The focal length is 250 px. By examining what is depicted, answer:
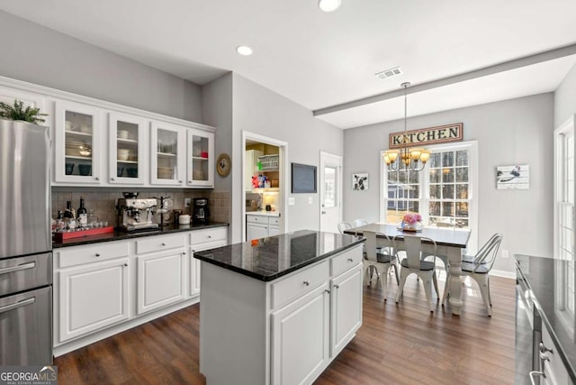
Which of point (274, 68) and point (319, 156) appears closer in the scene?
point (274, 68)

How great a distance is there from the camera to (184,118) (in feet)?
11.8

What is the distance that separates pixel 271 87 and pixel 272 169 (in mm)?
1783

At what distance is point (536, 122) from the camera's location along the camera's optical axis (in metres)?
3.84

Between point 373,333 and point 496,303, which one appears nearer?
point 373,333

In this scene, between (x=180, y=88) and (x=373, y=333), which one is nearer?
(x=373, y=333)

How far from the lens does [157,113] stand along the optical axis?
3332 millimetres

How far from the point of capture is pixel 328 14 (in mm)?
2256

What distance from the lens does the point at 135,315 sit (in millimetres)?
2557

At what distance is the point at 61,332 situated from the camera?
2.10 meters

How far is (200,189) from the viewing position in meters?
3.72

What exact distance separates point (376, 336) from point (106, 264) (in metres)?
2.61

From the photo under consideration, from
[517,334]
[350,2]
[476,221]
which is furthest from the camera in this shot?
[476,221]

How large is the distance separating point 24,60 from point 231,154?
211 cm

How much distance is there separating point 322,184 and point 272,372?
4.03m

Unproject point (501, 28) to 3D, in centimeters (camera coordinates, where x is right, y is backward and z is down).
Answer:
(202, -240, -155)

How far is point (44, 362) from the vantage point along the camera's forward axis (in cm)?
186

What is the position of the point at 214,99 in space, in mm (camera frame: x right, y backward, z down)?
(-1037, -3592, -1310)

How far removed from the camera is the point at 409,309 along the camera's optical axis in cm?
293

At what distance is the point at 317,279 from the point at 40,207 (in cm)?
206

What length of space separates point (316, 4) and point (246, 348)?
8.52 feet

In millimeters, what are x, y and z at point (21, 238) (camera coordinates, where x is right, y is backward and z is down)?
(-1851, -1763, 318)

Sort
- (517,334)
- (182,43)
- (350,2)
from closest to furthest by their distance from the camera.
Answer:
1. (517,334)
2. (350,2)
3. (182,43)
